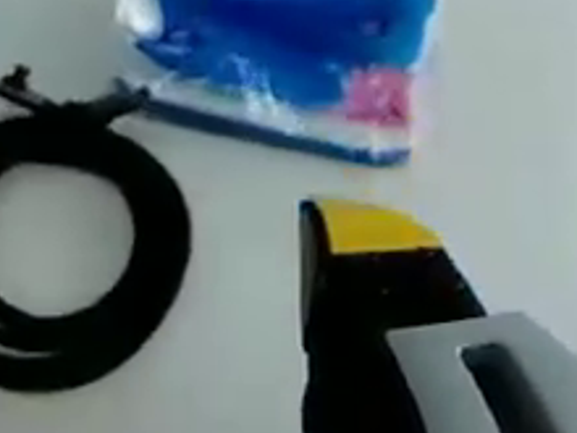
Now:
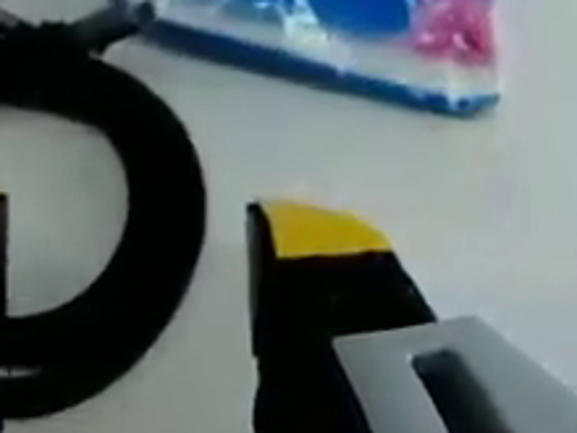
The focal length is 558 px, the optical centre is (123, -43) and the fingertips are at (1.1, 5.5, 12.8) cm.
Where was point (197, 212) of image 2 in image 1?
[184, 242]
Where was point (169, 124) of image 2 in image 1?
[163, 177]
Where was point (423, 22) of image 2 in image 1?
[354, 95]
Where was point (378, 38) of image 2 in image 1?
[320, 108]
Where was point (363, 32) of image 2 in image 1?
[308, 105]
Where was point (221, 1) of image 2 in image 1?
[199, 84]
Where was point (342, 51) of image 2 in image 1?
[291, 119]
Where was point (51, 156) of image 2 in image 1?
[74, 201]
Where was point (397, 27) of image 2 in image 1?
[334, 100]
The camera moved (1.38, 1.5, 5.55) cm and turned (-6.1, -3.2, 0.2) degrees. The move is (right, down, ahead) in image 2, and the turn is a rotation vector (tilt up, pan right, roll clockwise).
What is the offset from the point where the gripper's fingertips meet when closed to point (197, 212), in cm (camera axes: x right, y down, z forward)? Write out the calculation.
Same point in image 1: (184, 242)
Lens distortion: too large to triangulate
Depth by eye: about 12.9 cm
Right of the camera: about 1.9 cm
Down from the camera: about 6.4 cm
From the fingertips = (right, down, depth) - fingertips = (1.9, 6.4, 12.9) - (1.1, 5.5, 12.8) = (0.8, 0.9, 0.1) cm
Between the fingers? yes
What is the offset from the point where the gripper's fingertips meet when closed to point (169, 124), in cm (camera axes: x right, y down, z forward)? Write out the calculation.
Same point in image 1: (163, 177)
Lens distortion: too large to triangulate
Depth by eye: about 14.6 cm
Right of the camera = (x - centre x) * depth / focal length = (169 - 123) * 14.6 / 558 = 1.2 cm
Down from the camera = (y - centre y) * depth / focal length = (124 - (-43)) * 14.6 / 558 = 4.4 cm
From the fingertips = (right, down, depth) - fingertips = (1.2, 4.4, 14.6) - (1.1, 5.5, 12.8) = (0.1, -1.1, 1.8) cm
Between the fingers? no
